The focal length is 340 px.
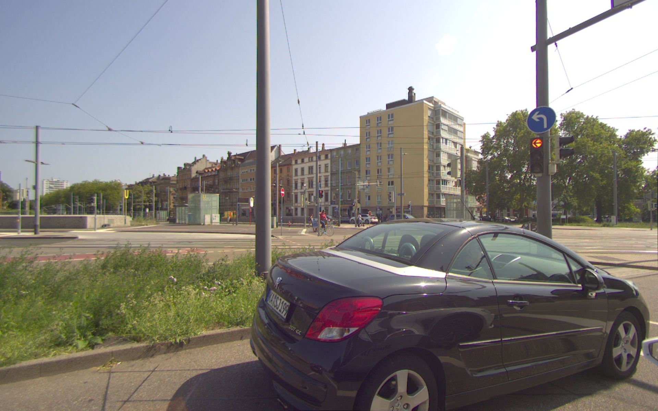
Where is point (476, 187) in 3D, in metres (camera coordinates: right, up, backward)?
(26.72, 3.60, -62.32)

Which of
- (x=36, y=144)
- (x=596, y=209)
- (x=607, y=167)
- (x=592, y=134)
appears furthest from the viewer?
(x=596, y=209)

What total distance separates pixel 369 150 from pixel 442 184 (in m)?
16.7

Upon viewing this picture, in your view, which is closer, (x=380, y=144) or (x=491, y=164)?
(x=491, y=164)

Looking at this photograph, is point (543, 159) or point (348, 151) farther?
point (348, 151)

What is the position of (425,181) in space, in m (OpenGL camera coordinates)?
(18.27, 4.98, -65.85)

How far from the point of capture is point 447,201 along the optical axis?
163ft

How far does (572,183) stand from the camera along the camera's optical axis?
58804mm

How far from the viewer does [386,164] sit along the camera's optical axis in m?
70.6

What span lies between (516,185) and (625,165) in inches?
733

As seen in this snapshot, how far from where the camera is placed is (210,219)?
46545 mm

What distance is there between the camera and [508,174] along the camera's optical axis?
69680 millimetres

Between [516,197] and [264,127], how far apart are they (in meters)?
68.3

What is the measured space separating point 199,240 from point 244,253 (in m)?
11.3

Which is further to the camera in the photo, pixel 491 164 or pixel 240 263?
pixel 491 164

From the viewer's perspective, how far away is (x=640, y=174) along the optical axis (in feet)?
198

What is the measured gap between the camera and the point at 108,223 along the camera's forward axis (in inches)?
1518

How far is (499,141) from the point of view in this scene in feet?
203

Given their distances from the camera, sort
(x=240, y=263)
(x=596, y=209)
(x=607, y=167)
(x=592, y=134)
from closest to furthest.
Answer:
(x=240, y=263)
(x=607, y=167)
(x=592, y=134)
(x=596, y=209)

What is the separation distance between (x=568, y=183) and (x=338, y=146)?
46.0 metres

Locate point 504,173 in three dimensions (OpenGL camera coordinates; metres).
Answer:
(32.67, 6.27, -63.79)

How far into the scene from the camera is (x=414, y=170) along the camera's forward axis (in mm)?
66045

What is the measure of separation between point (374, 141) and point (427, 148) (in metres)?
11.6
